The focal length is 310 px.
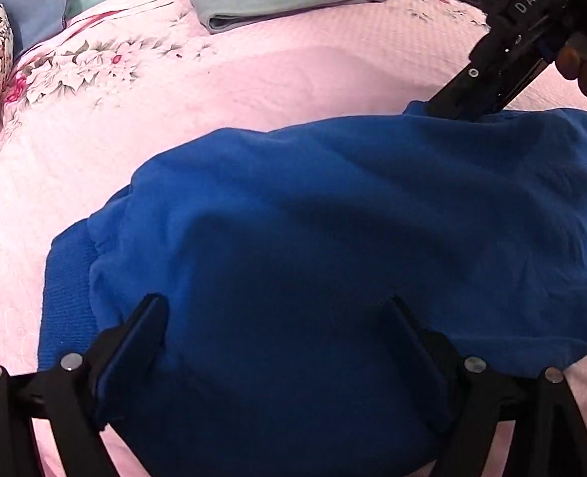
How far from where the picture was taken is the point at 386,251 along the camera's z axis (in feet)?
0.371

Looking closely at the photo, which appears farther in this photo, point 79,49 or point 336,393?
point 79,49

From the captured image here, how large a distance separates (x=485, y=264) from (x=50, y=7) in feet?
2.056

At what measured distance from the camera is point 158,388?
90mm

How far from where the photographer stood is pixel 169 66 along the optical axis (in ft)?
0.833

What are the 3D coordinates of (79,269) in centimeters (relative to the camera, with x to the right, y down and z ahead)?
(-9.4, 1.6, 11.4)

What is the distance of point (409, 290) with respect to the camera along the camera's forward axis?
0.110 m

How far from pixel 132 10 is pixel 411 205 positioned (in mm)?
489

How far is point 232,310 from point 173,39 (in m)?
0.327

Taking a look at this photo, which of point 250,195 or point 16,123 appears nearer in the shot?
point 250,195

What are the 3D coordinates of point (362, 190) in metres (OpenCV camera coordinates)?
(0.027, -0.018, 0.118)

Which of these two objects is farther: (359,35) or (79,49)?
(79,49)

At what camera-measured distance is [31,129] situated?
23.0cm

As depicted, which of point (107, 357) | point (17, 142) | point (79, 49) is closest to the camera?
point (107, 357)

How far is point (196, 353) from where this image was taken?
0.313 feet

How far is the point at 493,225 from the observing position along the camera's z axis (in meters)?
0.122

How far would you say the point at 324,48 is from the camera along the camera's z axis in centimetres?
25.4

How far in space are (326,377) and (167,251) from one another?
0.073 m

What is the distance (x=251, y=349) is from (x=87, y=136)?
0.772 feet

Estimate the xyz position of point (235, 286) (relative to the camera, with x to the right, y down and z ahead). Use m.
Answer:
(-0.019, 0.016, 0.104)

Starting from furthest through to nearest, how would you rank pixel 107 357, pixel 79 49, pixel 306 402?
pixel 79 49
pixel 306 402
pixel 107 357

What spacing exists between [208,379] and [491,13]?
19.9 centimetres

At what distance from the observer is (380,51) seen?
0.823ft
